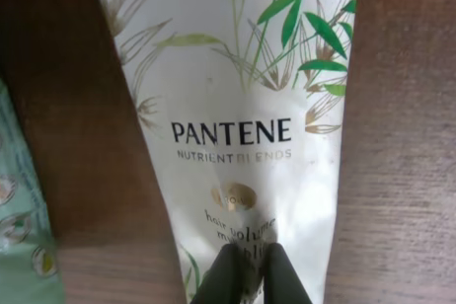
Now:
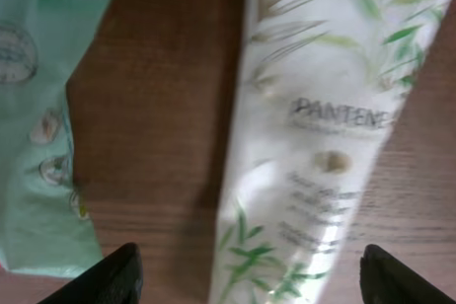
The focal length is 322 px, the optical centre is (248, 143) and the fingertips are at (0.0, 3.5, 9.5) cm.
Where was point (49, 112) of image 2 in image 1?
out of view
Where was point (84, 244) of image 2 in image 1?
[44, 302]
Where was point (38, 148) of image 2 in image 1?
out of view
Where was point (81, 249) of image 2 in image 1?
out of view
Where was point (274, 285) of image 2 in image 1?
out of view
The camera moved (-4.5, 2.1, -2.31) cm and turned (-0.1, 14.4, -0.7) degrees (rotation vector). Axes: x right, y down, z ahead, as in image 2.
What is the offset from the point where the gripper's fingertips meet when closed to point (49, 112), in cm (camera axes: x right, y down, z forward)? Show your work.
In image 1: out of view, so can't triangulate
Depth ≈ 11.0 cm
Right of the camera = (x − centre x) × depth / focal length = (49 − 248) × 11.0 / 322 = -6.8 cm
Down from the camera = (y − centre y) × depth / focal length = (112 − 143) × 11.0 / 322 = -1.1 cm
Offset = (right, down, depth) − fingertips = (-6.8, -1.1, 11.0) − (0.0, 3.5, 9.5) = (-6.8, -4.6, 1.5) cm
Between the fingers? no
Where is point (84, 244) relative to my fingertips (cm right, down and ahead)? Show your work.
In image 1: (44, 302)
Lens distortion: small
Corrected for the turn = (44, 302) rotated by (0.1, -14.4, 0.7) degrees = (-97, 335)
Parallax in x = -97 − 84 = -181 px
Pixels from centre = -97 − 248 = -345 px
Depth = (focal length × move right − pixels from centre × move ahead) / parallax = (322 × (-4.5) − (-345) × (-2.31)) / (-181) = (-1449 − 796.95) / (-181) = -2245.95 / (-181) = 12.4 cm
Right of the camera = (x − centre x) × depth / focal length = (84 − 248) × 12.4 / 322 = -6.3 cm
Down from the camera = (y − centre y) × depth / focal length = (244 − 143) × 12.4 / 322 = 3.9 cm
Offset = (right, down, depth) − fingertips = (-6.3, 3.9, 12.4) − (0.0, 3.5, 9.5) = (-6.3, 0.4, 2.9) cm
Between the fingers? no
